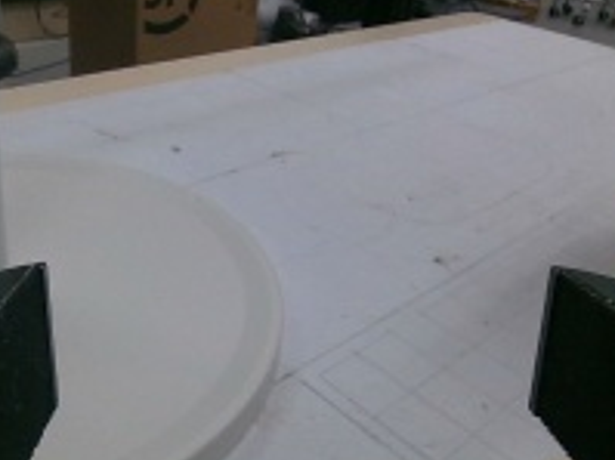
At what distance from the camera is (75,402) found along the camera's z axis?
17.9 cm

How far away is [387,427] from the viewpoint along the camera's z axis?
0.208 meters

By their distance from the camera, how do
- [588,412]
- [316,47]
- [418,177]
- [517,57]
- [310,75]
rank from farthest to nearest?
[517,57], [316,47], [310,75], [418,177], [588,412]

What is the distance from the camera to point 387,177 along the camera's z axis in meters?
0.372

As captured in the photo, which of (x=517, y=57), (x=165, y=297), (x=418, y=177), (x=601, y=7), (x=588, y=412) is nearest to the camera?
(x=588, y=412)

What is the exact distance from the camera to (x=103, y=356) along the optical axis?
0.647 ft

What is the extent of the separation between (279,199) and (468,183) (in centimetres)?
11.2

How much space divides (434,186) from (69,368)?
0.235 metres

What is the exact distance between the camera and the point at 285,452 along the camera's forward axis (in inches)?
7.56

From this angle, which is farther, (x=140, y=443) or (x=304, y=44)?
(x=304, y=44)

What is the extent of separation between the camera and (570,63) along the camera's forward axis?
0.647m

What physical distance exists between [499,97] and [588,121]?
0.064m

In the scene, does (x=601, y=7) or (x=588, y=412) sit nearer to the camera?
(x=588, y=412)

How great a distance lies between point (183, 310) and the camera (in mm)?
224

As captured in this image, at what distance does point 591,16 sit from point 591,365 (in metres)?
4.561

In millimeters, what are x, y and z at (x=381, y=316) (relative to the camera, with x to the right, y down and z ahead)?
(27, 33, 259)

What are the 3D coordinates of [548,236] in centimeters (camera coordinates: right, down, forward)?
(11.5, 0.4, 33.9)

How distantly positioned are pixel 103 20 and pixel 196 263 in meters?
1.677

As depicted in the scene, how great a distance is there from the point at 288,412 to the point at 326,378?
2.1 centimetres

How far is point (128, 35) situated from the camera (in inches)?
67.94

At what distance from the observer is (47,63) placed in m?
2.395

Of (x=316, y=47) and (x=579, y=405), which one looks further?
(x=316, y=47)

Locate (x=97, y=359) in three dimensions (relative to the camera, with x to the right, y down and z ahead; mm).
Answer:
(-64, 39, 195)
